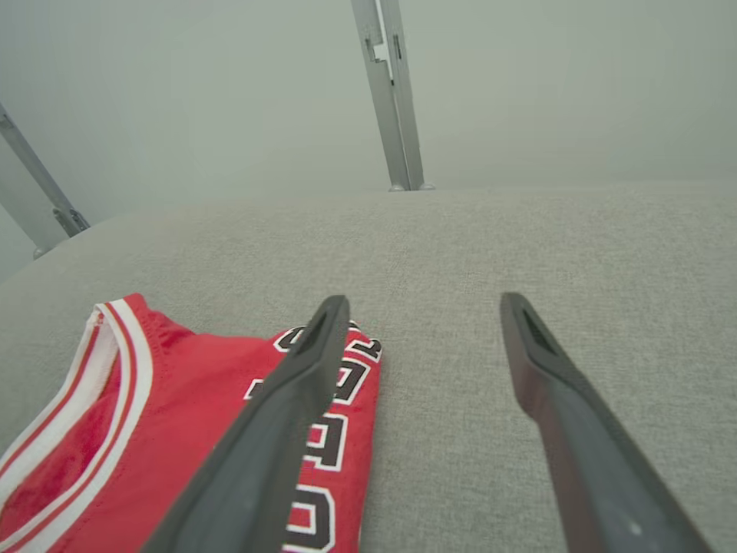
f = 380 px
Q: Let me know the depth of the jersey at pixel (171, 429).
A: I'd estimate 0.218 meters.
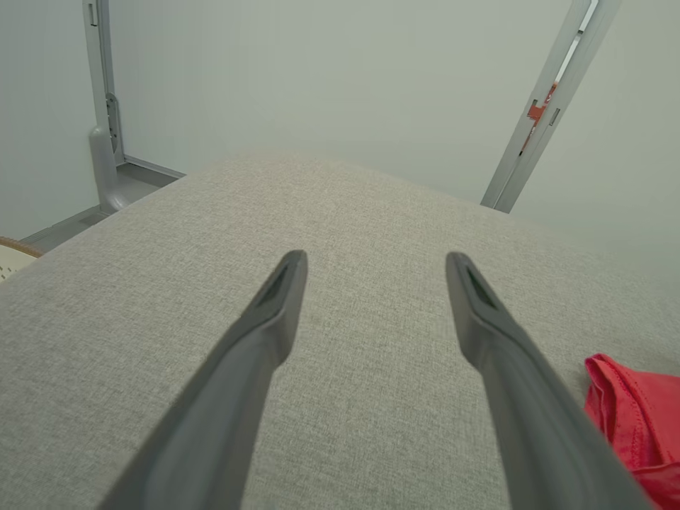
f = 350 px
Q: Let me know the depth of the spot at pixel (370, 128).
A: I'd estimate 0.795 meters.
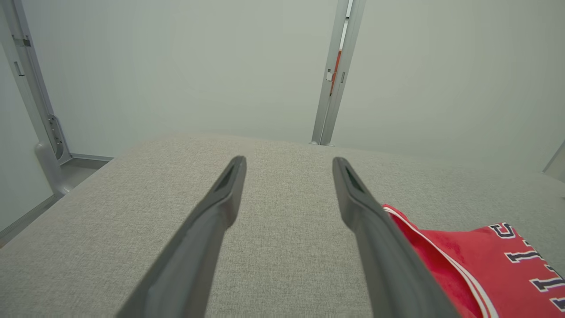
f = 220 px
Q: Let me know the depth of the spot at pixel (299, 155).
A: I'd estimate 0.433 meters.
